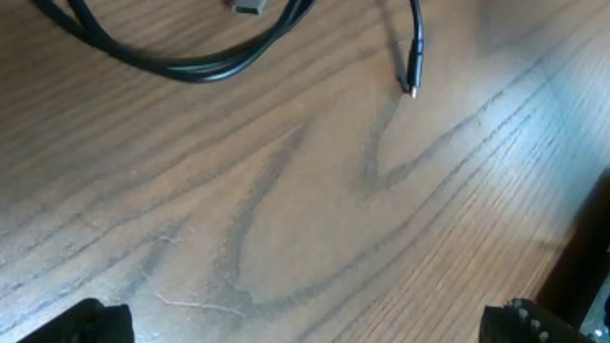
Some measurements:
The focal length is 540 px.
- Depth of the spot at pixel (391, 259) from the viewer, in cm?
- 28.5 cm
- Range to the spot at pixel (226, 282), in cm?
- 22.8 cm
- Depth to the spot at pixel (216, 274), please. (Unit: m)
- 0.226 m
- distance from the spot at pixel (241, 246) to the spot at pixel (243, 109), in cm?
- 6.0 cm
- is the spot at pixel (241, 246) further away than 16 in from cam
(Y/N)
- N
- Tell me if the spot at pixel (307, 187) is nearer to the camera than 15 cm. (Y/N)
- N
